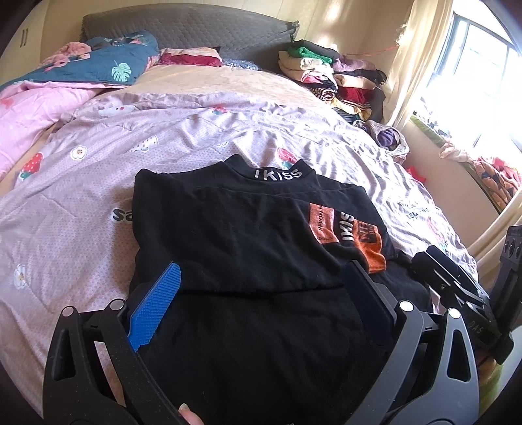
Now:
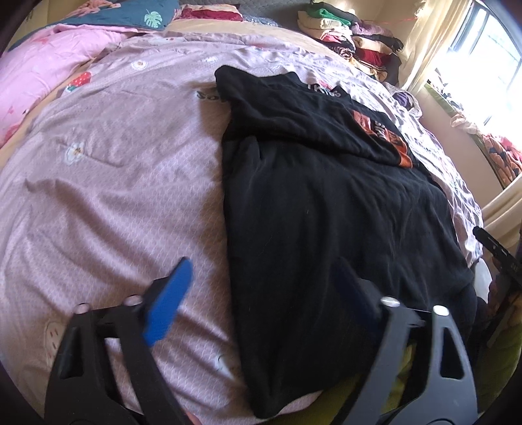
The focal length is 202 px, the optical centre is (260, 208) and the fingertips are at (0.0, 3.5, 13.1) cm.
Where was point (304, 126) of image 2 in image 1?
[221, 273]
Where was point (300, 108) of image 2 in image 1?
[225, 235]
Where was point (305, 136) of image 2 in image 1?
[218, 291]
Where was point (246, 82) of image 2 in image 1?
[166, 194]
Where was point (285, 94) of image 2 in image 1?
[211, 210]
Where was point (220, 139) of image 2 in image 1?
[126, 290]
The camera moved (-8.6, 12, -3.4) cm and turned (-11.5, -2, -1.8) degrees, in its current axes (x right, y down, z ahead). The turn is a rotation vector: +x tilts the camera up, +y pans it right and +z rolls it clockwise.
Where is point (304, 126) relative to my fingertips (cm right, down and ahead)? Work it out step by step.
In image 1: (221, 273)
Lens distortion: too large to triangulate
Depth by eye ≈ 22.2 cm
Right of the camera ≈ 5.3 cm
Down from the camera ≈ -9.8 cm
From the fingertips = (right, down, depth) - fingertips = (5.3, -9.8, 22.2) - (0.0, 3.5, 13.1) = (5.3, -13.3, 9.1) cm
Would closing now pinch that exact spot? no
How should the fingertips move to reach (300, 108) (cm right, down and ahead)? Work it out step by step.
In image 1: (225, 235)
Lens distortion: too large to triangulate
Depth by eye ≈ 24.7 cm
Right of the camera ≈ 5.4 cm
Down from the camera ≈ -13.6 cm
From the fingertips = (right, down, depth) - fingertips = (5.4, -13.6, 24.7) - (0.0, 3.5, 13.1) = (5.4, -17.1, 11.6) cm
Would closing now pinch that exact spot? no
